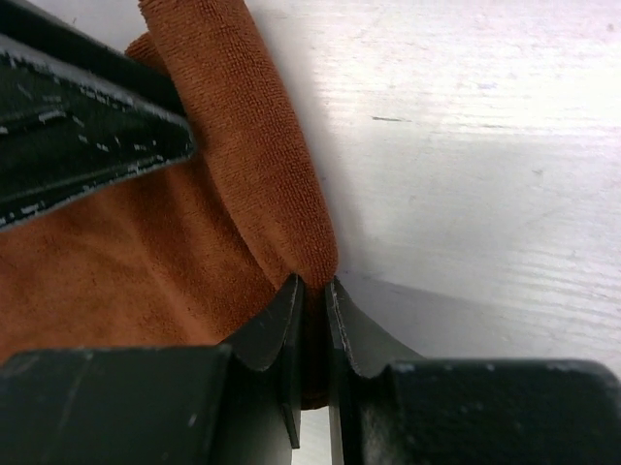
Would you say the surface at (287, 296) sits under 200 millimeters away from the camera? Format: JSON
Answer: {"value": true}
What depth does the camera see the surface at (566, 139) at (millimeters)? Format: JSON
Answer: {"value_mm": 115}
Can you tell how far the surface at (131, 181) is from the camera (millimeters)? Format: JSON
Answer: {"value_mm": 156}
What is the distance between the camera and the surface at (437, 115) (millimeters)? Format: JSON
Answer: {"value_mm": 128}
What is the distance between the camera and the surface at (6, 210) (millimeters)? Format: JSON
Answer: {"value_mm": 107}
